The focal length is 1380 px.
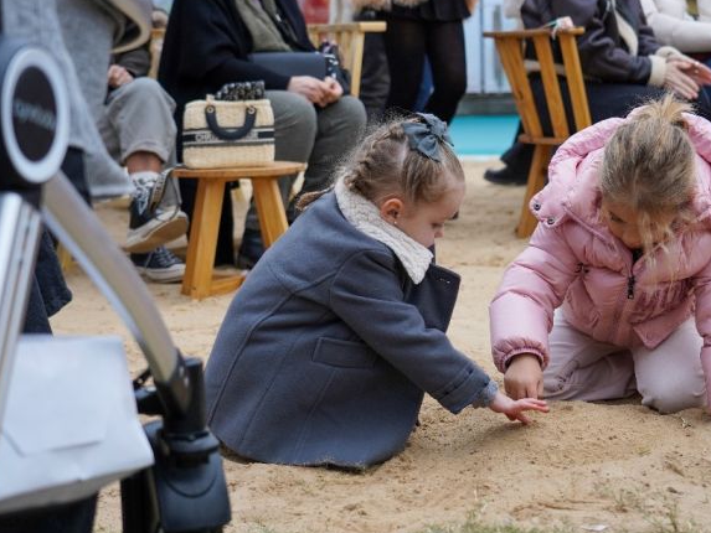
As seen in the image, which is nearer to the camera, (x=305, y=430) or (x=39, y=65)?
(x=39, y=65)

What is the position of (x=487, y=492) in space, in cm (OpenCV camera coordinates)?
(26, 44, 270)

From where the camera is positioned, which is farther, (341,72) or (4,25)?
(341,72)

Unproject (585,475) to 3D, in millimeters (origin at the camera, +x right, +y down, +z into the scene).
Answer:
(459, 418, 2749)

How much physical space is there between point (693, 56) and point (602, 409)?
137 inches

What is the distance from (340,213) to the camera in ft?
9.78

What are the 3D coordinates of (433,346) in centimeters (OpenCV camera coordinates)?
(16, 17, 285)

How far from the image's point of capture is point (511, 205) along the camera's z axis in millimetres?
7044

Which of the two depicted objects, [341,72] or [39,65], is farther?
[341,72]

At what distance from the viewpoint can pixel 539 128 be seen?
242 inches

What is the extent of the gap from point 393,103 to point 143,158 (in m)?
1.60

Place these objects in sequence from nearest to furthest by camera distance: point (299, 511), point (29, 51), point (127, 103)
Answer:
point (29, 51) → point (299, 511) → point (127, 103)

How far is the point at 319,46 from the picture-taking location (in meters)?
6.07

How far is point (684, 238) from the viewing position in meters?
3.10

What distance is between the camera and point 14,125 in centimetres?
137

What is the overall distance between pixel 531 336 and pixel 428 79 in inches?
190

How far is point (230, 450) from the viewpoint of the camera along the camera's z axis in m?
3.04

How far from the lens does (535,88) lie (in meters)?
6.08

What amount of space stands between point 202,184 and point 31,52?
144 inches

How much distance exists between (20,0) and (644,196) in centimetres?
169

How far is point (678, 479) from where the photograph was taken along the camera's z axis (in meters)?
2.72

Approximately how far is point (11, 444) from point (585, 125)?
14.9 ft

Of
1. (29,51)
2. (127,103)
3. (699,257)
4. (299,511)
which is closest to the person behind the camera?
(29,51)
